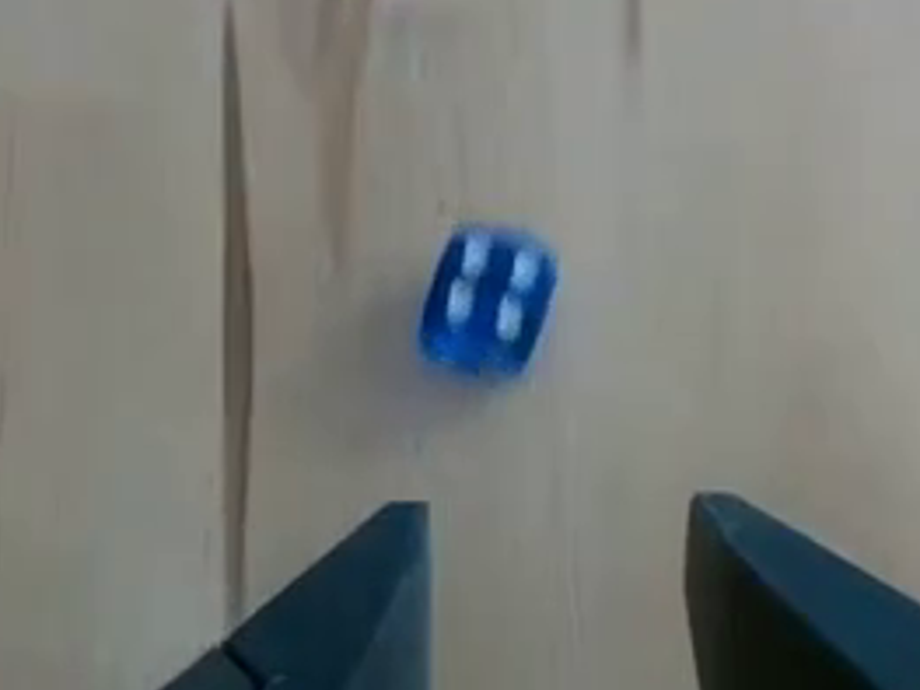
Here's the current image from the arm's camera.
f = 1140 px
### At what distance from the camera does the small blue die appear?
Approximately 13.1cm

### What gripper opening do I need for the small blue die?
Approximately 1.3cm

